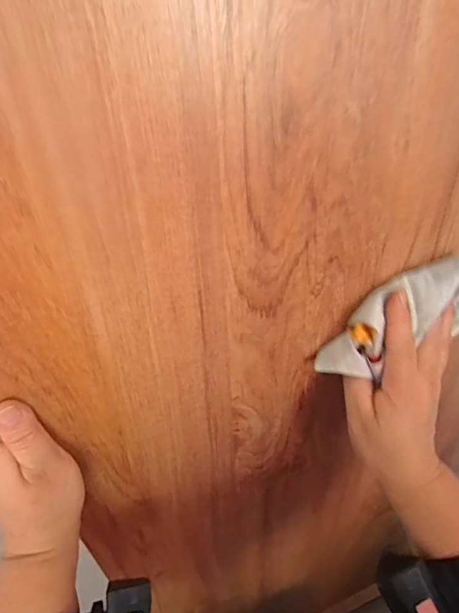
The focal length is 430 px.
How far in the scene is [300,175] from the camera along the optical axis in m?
0.227

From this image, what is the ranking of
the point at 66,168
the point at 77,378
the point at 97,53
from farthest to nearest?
the point at 77,378 → the point at 66,168 → the point at 97,53

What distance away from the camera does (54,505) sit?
257mm

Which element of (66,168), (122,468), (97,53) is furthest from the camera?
(122,468)

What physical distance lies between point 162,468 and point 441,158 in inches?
11.61

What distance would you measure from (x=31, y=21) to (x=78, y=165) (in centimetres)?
5.1

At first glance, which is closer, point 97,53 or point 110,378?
point 97,53

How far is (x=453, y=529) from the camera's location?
299 mm

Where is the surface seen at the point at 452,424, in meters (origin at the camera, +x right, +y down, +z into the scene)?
(0.265, 0.141, 0.510)

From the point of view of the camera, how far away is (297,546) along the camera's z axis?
1.909 ft

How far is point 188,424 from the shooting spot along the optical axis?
1.058ft

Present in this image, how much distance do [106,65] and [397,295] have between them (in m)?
0.223

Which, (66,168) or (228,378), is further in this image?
(228,378)

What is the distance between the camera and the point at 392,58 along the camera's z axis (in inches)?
8.14

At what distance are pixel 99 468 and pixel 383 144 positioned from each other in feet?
0.937

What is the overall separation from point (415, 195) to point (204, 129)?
0.146 meters

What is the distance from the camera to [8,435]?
243 mm

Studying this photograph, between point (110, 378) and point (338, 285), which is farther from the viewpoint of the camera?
point (338, 285)

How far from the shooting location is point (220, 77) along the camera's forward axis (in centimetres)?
18.4

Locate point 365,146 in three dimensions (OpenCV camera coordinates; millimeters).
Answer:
(72, -85, 232)

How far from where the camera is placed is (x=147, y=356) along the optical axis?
10.41 inches

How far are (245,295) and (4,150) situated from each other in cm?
14.8

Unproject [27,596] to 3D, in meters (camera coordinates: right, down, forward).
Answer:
(-0.117, 0.168, 0.242)
